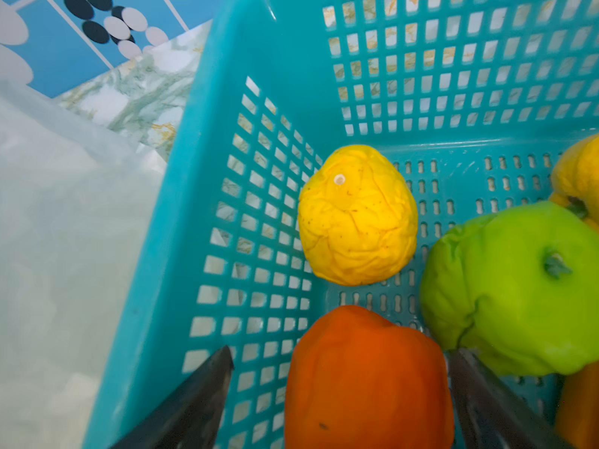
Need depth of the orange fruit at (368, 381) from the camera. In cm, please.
Roughly 8.3cm from the viewpoint.

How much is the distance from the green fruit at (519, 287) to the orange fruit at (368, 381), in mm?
About 61mm, straight-line.

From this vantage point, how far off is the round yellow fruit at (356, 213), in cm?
Roughly 11.1cm.

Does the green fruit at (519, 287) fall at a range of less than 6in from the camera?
yes

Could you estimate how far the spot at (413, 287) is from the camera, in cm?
About 14.9cm.

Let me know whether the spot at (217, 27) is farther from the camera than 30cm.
no

